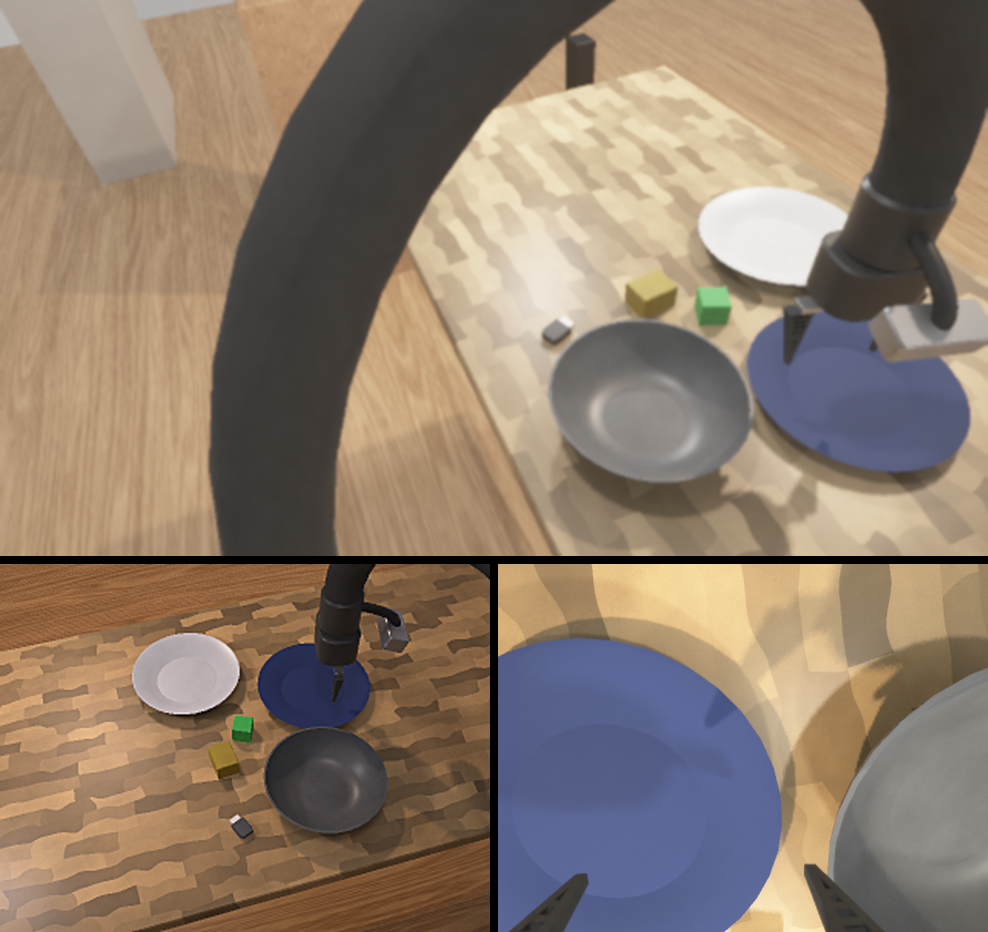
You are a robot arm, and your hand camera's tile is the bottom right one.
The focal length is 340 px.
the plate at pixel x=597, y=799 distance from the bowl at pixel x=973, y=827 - 23 centimetres
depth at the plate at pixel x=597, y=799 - 19 centimetres
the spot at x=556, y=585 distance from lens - 16 centimetres
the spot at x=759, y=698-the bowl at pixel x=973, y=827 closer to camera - The spot at x=759, y=698
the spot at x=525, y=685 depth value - 16 centimetres
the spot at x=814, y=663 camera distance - 18 centimetres
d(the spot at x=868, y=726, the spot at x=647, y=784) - 13 centimetres
